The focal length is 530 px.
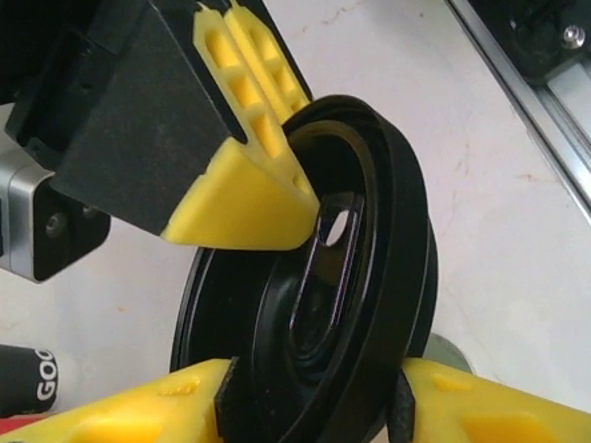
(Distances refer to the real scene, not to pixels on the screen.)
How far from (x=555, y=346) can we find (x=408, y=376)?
243 mm

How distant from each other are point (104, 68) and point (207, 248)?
5.7 cm

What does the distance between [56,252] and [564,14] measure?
312 millimetres

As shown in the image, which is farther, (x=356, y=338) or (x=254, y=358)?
(x=254, y=358)

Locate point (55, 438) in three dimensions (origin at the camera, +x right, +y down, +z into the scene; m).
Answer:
(-0.030, 0.027, 0.067)

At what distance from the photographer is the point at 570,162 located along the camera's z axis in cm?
30.1

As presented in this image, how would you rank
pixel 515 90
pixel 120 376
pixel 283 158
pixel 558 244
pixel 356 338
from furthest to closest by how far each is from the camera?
pixel 120 376 > pixel 515 90 > pixel 558 244 > pixel 283 158 > pixel 356 338

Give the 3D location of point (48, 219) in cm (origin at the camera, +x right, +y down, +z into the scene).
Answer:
(-8.4, -0.1, 17.9)

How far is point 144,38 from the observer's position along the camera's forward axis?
0.362ft

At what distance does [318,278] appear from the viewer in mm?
134

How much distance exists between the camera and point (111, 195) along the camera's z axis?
0.130 metres

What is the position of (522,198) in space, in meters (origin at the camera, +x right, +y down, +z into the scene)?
(0.137, -0.014, 0.314)

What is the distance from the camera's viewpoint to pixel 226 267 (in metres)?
0.152

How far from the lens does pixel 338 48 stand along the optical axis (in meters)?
0.432

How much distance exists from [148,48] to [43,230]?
0.095 m

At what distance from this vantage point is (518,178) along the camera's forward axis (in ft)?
1.043

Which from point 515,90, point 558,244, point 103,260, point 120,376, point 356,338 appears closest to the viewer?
point 356,338

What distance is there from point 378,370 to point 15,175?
0.448ft

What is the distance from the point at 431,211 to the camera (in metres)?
0.348

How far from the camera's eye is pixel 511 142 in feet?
1.066

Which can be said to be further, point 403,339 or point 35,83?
point 35,83

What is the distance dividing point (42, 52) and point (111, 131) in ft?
0.080
